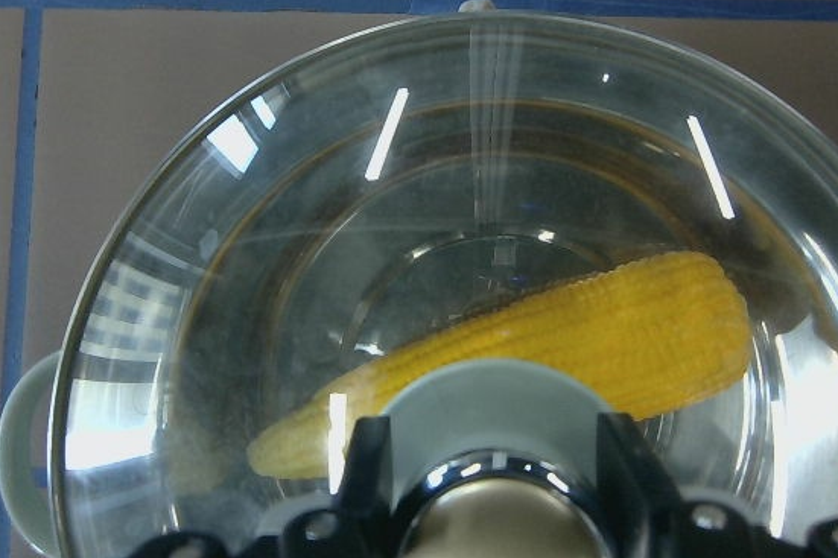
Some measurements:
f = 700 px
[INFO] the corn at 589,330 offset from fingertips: Right 1.4 in, then up 0.3 in, then forward 2.8 in
